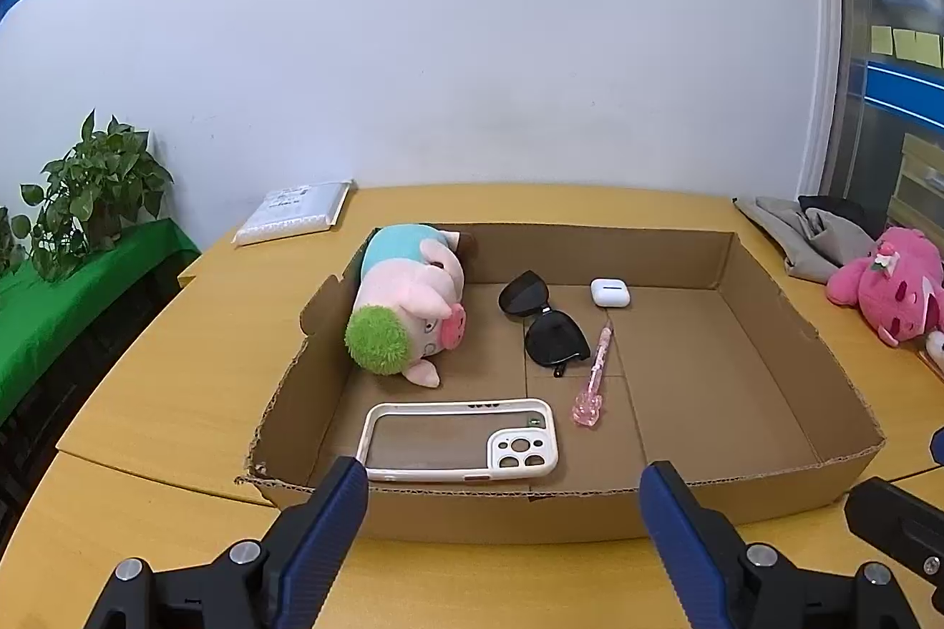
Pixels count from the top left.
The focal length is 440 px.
Question: With an aperture of 20cm, is the gripper wide enough for the plush pig at column 406, row 311? Yes or no?
Answer: Yes

Question: In the image, going from the pink pen at column 585, row 411 to the plush pig at column 406, row 311, is the direction up or down?
Answer: Up

Question: what sideways direction should the cardboard box at column 720, row 383 move in to be centred in the image horizontally?
Answer: Left

Question: Which side of the image would the plush pig at column 406, row 311 move toward on its way to the cardboard box at column 720, row 383, the left or the right?
Answer: Right

Question: Which way across the photo must the pink pen at column 585, row 411 be dragged so that it reaches the plush pig at column 406, row 311? Answer right or left.
Answer: Left

